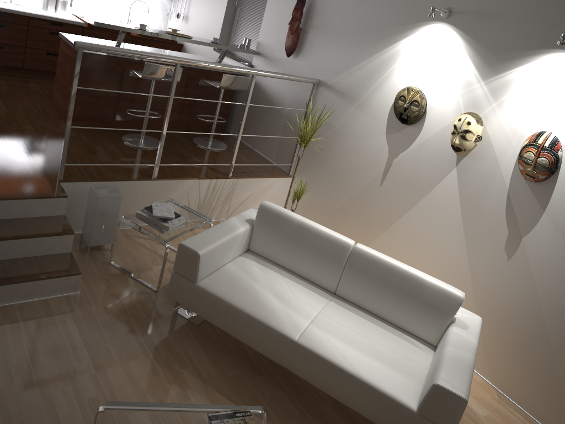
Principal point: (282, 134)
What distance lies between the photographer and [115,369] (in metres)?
2.64

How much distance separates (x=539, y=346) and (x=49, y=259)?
324 centimetres

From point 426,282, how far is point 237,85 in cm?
286

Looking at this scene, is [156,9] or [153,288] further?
[156,9]

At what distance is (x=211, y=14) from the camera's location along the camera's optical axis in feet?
21.2

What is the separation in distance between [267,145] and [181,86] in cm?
115

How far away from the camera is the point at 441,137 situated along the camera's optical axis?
3.73 m

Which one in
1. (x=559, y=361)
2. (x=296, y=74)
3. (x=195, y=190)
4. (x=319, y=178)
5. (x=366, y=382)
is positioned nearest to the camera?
(x=366, y=382)

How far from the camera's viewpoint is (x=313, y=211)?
15.7ft

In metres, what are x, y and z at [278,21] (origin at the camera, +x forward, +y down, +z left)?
(5.34, -1.25, 0.05)

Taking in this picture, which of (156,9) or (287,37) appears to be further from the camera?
(156,9)

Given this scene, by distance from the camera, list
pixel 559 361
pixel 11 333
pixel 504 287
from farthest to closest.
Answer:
1. pixel 504 287
2. pixel 559 361
3. pixel 11 333

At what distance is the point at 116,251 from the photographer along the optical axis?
3.71 metres

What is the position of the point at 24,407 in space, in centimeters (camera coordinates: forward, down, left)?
(229, 129, 122)

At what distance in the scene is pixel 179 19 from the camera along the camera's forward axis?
7154mm

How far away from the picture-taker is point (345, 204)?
447cm

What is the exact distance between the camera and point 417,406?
243 centimetres

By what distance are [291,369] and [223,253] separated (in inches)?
32.4

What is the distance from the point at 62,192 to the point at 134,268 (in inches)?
29.8

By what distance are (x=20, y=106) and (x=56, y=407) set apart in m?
3.42

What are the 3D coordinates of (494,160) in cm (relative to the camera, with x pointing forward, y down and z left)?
(341, 18, -149)

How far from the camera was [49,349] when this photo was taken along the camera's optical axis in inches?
104

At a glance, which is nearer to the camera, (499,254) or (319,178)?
(499,254)
